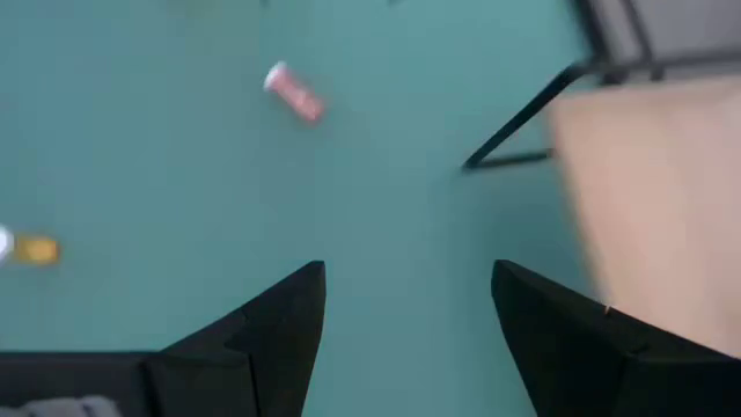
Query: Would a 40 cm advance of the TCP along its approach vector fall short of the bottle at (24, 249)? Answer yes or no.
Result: No.
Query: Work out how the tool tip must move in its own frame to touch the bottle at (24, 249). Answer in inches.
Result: Left by 11.4 in; down by 3.1 in; forward by 6.8 in.
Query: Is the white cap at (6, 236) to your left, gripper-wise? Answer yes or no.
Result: Yes.
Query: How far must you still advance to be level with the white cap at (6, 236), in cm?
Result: Around 15.1 cm.
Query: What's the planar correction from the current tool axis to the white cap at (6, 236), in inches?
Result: Left by 11.0 in; down by 2.3 in.
